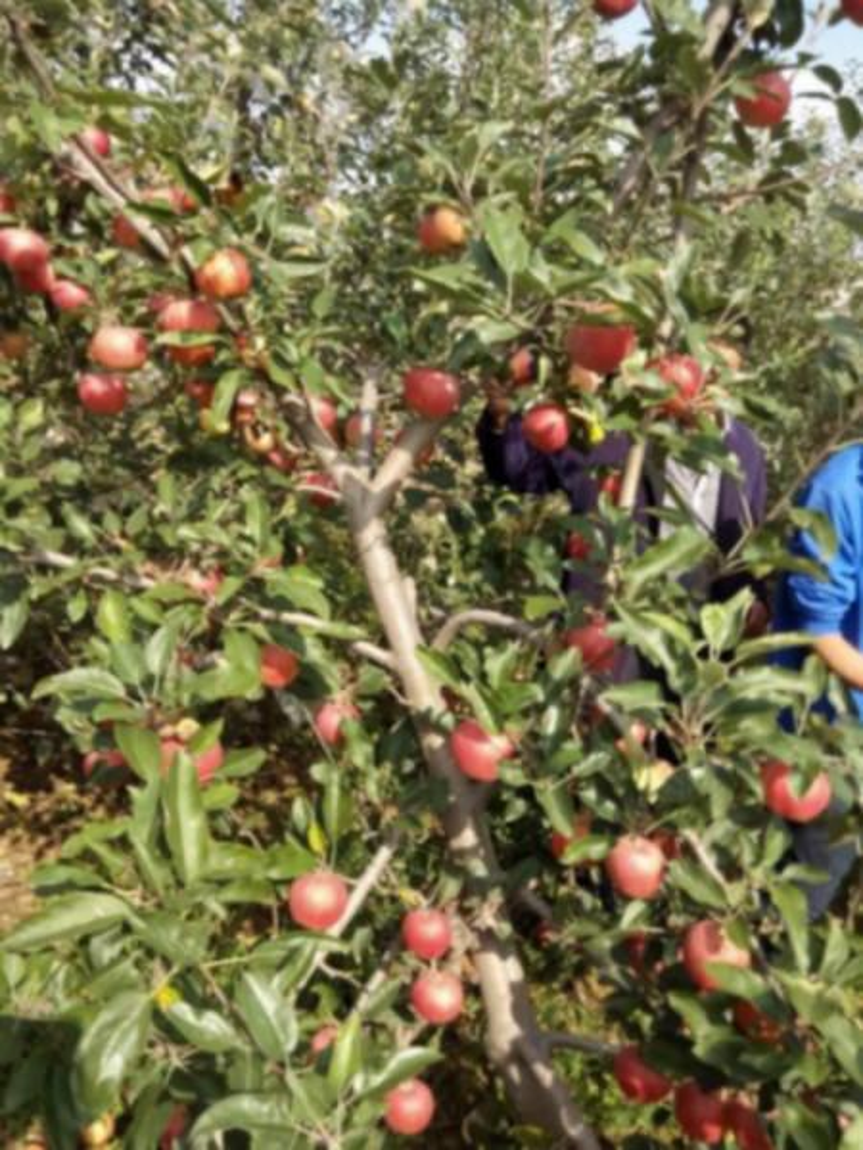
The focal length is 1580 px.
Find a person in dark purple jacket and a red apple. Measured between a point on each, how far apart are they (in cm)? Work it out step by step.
Person in dark purple jacket: at (610, 455), depth: about 260.8 cm
Red apple: at (710, 951), depth: about 182.0 cm
Gap in the image plane: about 63.2 cm
Depth gap = 260.8 - 182.0 = 78.8 cm
Total distance = sqrt(gap in the image plane^2 + depth gap^2) = sqrt(63.2^2 + 78.8^2) = 101.0 cm
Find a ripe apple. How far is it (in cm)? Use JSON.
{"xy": [789, 798], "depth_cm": 178.5}
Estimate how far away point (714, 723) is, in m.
1.813
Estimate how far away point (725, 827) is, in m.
1.821
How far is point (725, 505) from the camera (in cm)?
279.9
